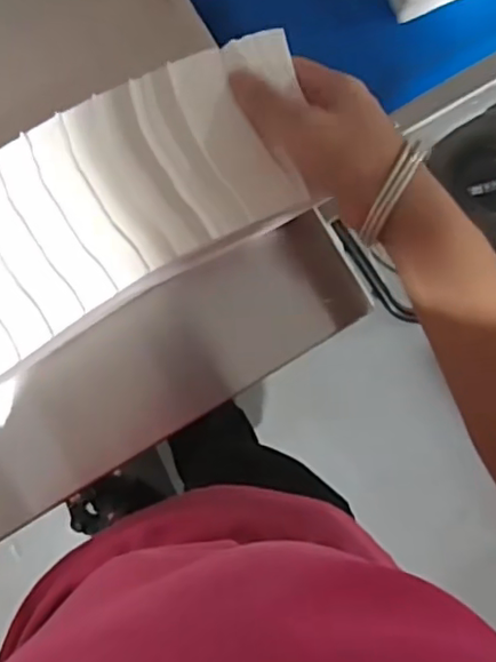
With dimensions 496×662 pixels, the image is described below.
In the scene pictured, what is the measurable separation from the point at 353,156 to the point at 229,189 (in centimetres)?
7.0

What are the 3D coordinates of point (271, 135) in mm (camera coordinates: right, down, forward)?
(12, -111, 376)

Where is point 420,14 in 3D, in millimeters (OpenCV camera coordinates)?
(125, -233, 491)

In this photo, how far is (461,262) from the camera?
1.176ft

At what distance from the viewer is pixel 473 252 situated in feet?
1.168

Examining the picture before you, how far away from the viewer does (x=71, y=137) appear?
361 mm

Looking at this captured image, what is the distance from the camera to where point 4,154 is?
357mm

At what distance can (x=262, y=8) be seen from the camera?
0.494 m

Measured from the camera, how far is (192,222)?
372 mm

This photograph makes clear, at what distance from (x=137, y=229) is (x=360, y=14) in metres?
0.260

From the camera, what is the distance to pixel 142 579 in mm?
275

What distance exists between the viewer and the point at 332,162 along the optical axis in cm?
36.3

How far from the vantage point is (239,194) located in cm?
37.5

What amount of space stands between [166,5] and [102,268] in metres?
0.238

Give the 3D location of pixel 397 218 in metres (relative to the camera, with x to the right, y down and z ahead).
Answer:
(0.079, -0.061, 0.362)

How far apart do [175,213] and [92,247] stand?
5.0cm
